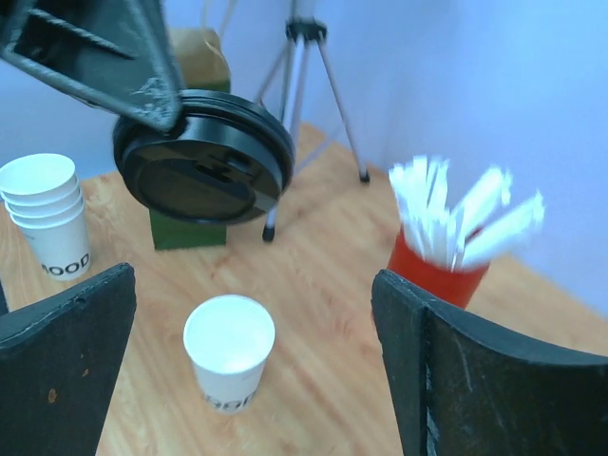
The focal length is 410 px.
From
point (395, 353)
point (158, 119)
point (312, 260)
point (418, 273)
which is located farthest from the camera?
point (312, 260)

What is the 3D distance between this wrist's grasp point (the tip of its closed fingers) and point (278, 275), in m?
0.464

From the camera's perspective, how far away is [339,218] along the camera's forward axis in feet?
2.413

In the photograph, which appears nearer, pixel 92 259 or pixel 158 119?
pixel 158 119

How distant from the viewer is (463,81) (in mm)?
680

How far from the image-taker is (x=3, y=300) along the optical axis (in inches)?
20.12

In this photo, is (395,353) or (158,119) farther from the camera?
(158,119)

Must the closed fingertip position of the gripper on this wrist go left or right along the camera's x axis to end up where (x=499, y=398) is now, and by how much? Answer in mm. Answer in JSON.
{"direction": "right", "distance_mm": 50}

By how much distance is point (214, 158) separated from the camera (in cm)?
17.5

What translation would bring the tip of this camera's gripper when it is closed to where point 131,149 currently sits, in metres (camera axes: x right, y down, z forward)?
(-0.058, -0.052, 0.026)

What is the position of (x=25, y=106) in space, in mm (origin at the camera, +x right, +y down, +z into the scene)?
(-483, -210, 661)

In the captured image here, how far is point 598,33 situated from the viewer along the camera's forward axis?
53.3 cm

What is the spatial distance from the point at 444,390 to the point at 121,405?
441 millimetres

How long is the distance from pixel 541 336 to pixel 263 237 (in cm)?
41.9

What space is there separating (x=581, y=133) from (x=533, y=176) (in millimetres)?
88

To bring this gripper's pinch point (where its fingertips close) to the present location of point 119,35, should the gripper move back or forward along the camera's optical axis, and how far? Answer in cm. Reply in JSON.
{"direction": "forward", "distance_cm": 1.8}

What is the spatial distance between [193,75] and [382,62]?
438mm

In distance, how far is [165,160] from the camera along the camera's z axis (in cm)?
17.9

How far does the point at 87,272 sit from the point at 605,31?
2.451 feet

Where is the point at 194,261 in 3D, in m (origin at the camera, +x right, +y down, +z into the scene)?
(-0.167, 0.051, 0.608)

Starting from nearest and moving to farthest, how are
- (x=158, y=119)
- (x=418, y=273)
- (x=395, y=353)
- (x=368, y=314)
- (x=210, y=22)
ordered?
(x=395, y=353), (x=158, y=119), (x=418, y=273), (x=368, y=314), (x=210, y=22)

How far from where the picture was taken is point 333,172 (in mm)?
849

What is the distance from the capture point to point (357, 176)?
2.780 ft

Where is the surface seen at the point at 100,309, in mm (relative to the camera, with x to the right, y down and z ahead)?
(-59, 24, 114)

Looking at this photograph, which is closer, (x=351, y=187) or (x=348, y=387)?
(x=348, y=387)

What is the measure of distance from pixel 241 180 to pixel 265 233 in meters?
0.469

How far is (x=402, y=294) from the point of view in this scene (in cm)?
11.8
